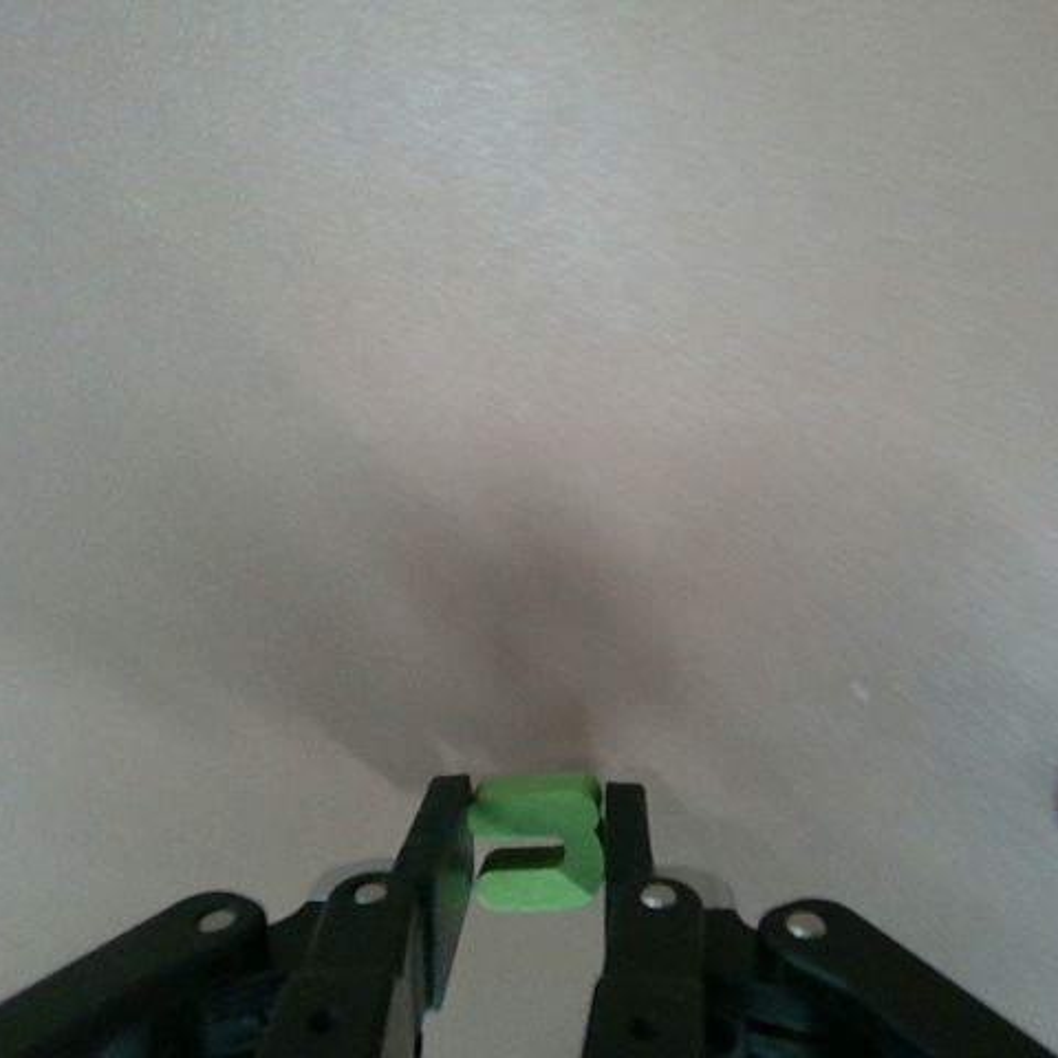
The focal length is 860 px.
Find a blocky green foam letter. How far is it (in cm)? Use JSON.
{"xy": [532, 843], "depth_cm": 16.3}
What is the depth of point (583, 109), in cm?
15.2
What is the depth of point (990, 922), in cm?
17.4
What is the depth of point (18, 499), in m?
0.173
